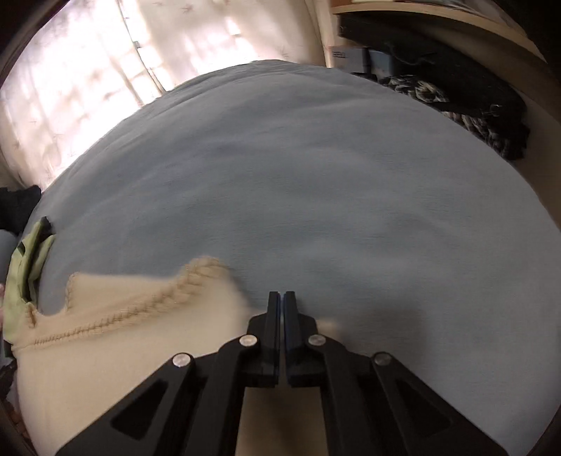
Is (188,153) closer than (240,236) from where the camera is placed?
No

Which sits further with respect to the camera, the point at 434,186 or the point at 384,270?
the point at 434,186

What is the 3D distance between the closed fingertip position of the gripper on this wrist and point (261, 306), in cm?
1.4

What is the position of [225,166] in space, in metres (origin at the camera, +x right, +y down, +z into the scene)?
(-0.062, -0.084, 0.223)

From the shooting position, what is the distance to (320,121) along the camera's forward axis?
249 mm

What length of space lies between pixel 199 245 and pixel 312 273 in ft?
0.308

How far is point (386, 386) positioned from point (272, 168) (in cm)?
19.8

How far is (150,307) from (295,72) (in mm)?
599

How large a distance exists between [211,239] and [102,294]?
0.119 metres

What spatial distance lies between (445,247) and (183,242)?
0.682 feet

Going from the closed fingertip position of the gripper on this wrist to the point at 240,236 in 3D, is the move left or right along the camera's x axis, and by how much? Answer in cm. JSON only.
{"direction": "left", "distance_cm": 3.3}

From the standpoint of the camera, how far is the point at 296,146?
0.720 feet

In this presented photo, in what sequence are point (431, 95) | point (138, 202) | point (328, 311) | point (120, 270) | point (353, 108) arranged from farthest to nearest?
point (431, 95) > point (353, 108) > point (138, 202) > point (120, 270) > point (328, 311)

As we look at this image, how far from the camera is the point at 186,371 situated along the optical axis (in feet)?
0.196

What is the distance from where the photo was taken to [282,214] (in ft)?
0.549

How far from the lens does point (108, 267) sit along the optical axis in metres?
0.176

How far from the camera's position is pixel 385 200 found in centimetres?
15.5

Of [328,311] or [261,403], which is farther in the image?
[328,311]

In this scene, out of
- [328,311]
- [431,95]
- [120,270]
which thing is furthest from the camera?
[431,95]

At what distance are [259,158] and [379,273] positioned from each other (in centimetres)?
16.8

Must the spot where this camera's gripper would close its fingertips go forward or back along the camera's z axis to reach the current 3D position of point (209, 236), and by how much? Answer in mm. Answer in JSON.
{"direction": "forward", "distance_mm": 41}

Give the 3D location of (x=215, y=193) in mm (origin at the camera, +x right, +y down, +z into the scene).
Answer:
(-64, -47, 198)

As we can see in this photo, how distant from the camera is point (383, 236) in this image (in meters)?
0.138

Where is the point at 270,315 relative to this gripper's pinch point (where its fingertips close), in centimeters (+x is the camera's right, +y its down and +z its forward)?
(-0.6, -0.1, -3.1)

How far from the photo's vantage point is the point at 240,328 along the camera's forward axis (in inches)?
4.32

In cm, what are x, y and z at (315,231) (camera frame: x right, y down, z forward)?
(2.4, -0.7, 15.3)

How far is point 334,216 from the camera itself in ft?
0.512
